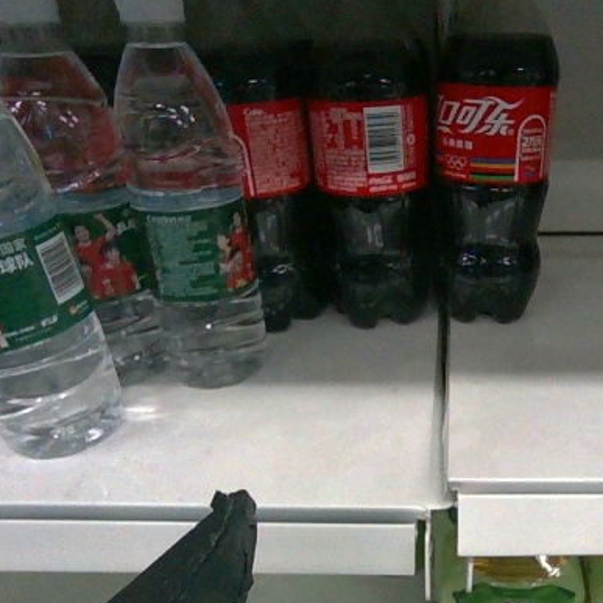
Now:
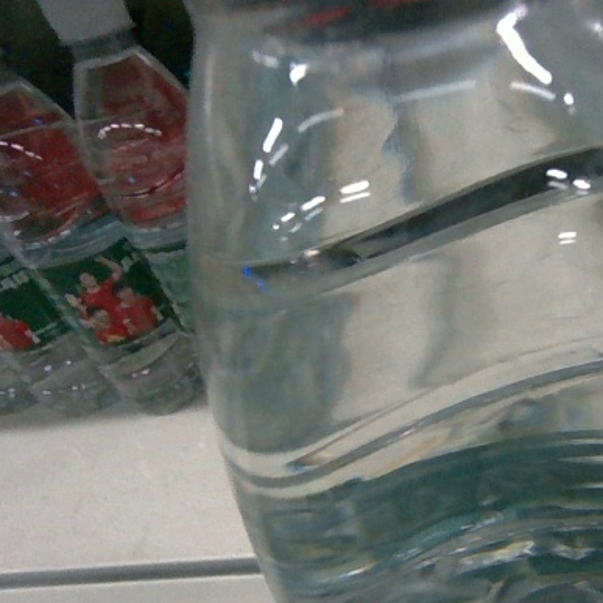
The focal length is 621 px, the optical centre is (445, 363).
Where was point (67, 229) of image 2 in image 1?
[77, 185]
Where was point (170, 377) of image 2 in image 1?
[133, 347]
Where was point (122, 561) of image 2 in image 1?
[56, 501]
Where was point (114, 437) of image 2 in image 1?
hidden
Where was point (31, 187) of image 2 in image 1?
[55, 140]
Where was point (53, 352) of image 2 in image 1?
hidden
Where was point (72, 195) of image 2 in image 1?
[90, 155]
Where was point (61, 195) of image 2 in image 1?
[80, 152]
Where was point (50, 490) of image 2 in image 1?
out of view
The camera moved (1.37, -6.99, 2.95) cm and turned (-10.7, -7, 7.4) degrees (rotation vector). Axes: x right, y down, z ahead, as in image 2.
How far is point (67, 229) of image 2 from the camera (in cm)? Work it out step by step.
Same point in image 1: (77, 185)
Lens distortion: small
Corrected for the turn = (77, 185) rotated by (10.7, 7, -7.4) degrees = (127, 114)
Disparity in y = 114 - 229 = -115 px
Pixels from centre = 114 - 363 = -249 px
Depth = (focal length * move down - pixels from centre * move ahead) / disparity = (621 * (-6.99) - (-249) * 2.95) / (-115) = (-4340.79 - (-734.55)) / (-115) = -3606.24 / (-115) = 31.4 cm
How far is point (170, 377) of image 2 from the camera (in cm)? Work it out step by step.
Same point in image 1: (133, 347)
Lens distortion: small
Corrected for the turn = (133, 347) rotated by (10.7, 7, -7.4) degrees = (212, 268)
Disparity in y = 268 - 377 = -109 px
Pixels from centre = 268 - 363 = -95 px
Depth = (focal length * move down - pixels from centre * move ahead) / disparity = (621 * (-6.99) - (-95) * 2.95) / (-109) = (-4340.79 - (-280.25)) / (-109) = -4060.54 / (-109) = 37.3 cm
